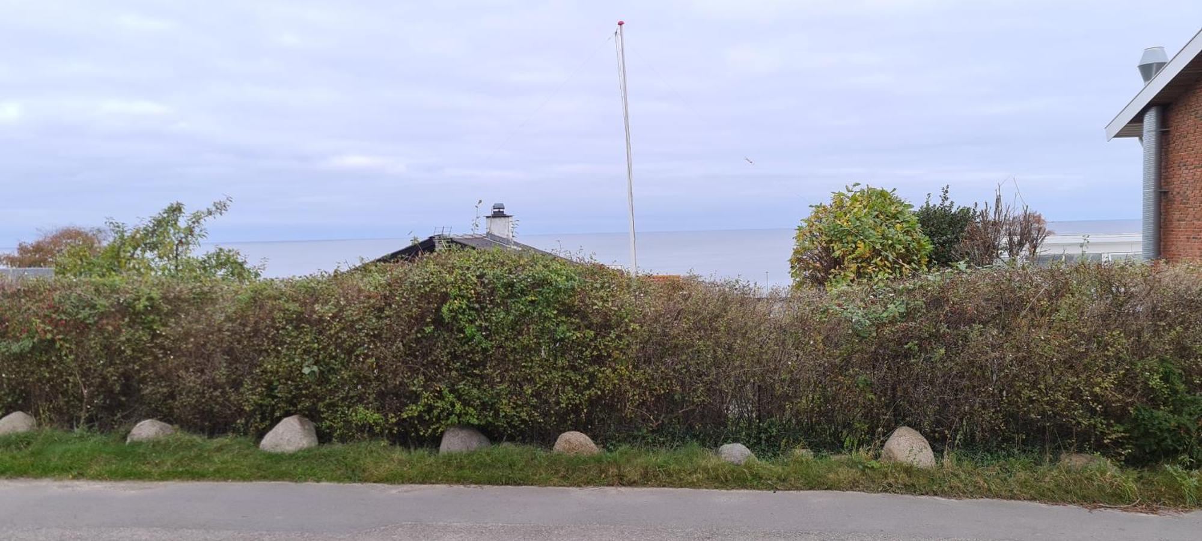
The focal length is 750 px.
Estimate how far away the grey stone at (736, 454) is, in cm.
596.1
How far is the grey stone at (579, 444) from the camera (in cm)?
610.2
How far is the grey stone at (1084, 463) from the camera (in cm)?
563.3
